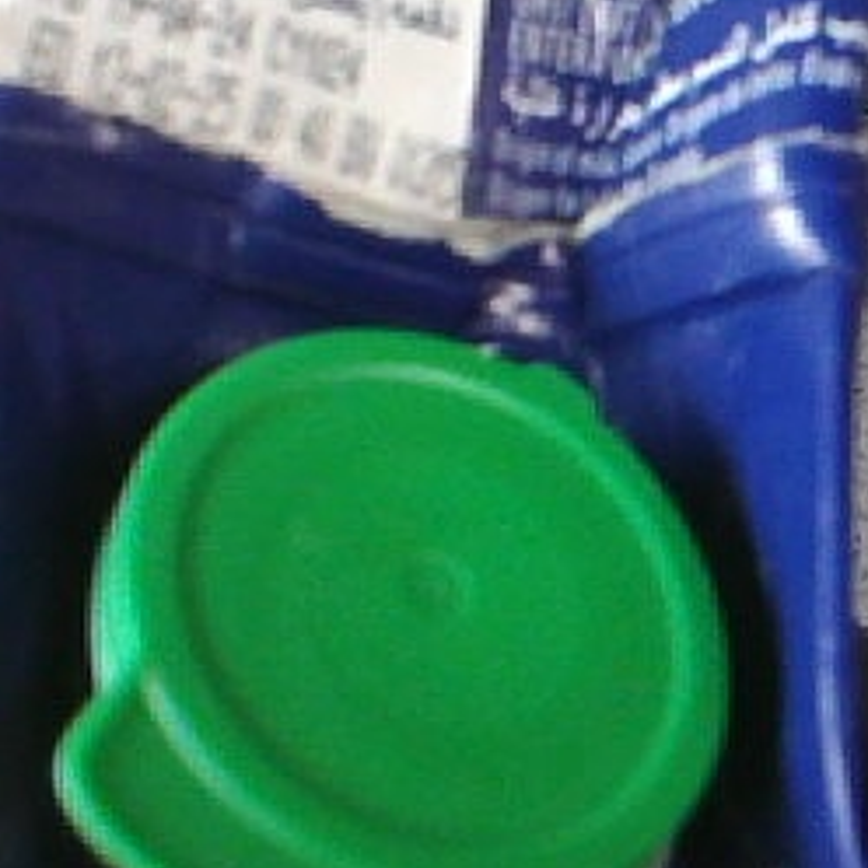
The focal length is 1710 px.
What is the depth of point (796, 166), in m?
0.086
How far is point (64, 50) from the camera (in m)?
0.089
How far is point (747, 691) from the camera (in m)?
0.089
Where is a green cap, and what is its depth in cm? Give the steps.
Pixel: (400, 715)
Edge pixels: (128, 490), (667, 838)
Apparent size = sqrt((667 - 128)^2 + (838 - 490)^2) = 642 px
Physical size: about 3.0 cm
Distance = focal length * physical size / apparent size = 1710 * 3.0 / 642 = 8.0 cm
